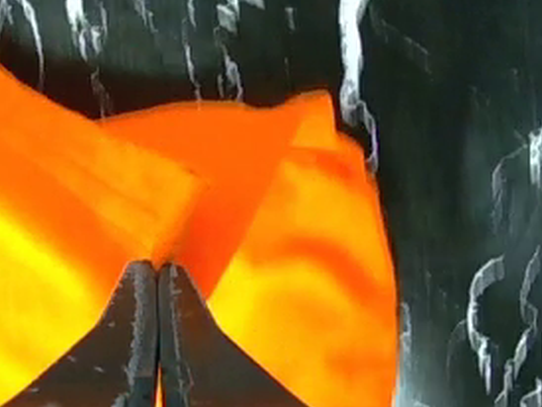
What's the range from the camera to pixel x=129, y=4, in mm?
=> 253
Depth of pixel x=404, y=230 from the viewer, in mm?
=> 257
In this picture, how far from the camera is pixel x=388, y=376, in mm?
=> 260
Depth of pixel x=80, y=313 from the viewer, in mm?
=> 274
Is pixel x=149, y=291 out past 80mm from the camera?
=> yep
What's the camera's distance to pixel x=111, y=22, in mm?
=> 255
